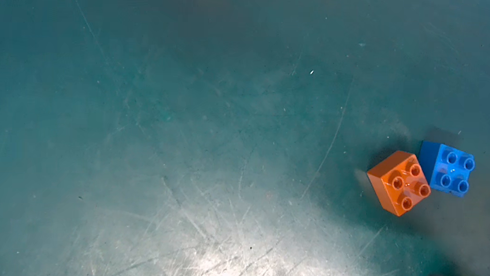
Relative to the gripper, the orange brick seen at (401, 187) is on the right.
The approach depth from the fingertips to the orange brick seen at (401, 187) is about 108 millimetres.
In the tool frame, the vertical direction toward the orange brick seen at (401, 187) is down.
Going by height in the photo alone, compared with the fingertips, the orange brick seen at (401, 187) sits higher.
